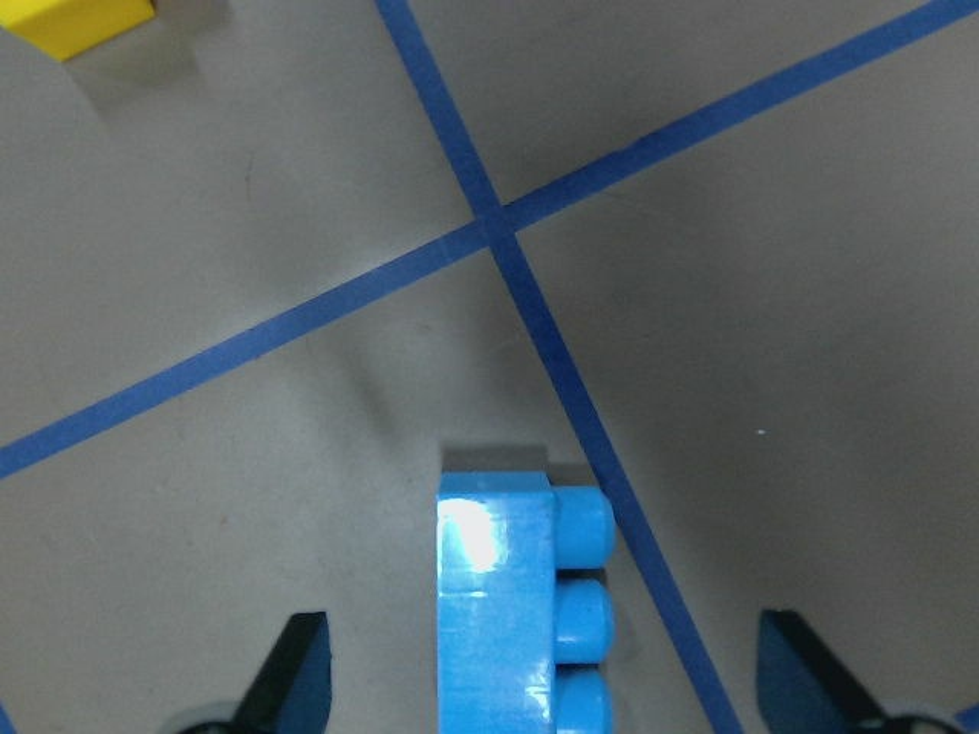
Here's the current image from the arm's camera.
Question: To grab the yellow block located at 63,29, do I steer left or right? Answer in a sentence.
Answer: Relative to my fingers, the yellow block located at 63,29 is on my left.

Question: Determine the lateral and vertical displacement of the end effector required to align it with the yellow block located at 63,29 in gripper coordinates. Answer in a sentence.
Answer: The sideways and vertical offset from the gripper's axis to the yellow block located at 63,29 is 148 millimeters left and 157 millimeters up.

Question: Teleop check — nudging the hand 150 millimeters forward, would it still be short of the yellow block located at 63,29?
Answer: No

